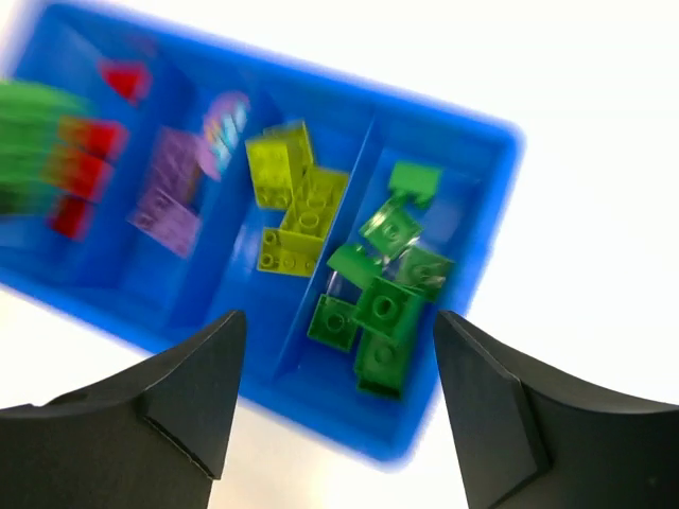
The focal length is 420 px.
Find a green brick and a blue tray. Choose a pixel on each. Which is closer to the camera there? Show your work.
Green brick: pixel (333, 329), depth ≈ 28.8 cm
Blue tray: pixel (117, 280), depth ≈ 33.5 cm
Depths: 28.8 < 33.5
Closer to the camera: green brick
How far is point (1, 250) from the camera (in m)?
0.309
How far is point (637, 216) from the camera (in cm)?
29.1
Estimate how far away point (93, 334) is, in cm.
34.4
